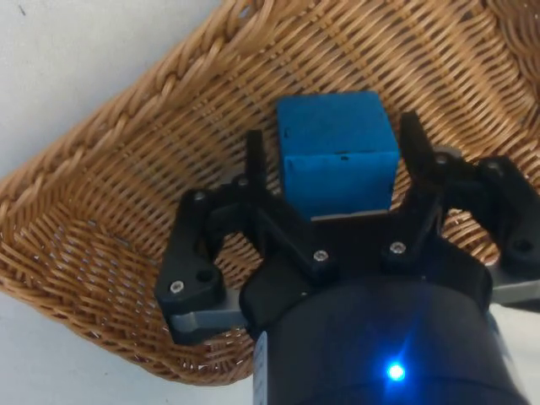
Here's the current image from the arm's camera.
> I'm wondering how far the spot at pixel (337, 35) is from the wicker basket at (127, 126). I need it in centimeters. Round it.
~10 centimeters
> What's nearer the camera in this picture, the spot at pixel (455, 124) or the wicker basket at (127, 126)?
The wicker basket at (127, 126) is closest.
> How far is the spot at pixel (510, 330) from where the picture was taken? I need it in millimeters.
About 428 millimeters.
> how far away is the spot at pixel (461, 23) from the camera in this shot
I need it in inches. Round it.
It's 9 inches away.
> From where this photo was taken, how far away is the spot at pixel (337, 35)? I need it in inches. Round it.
Maybe 9 inches.
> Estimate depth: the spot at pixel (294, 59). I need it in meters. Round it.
Somewhere near 0.24 meters.
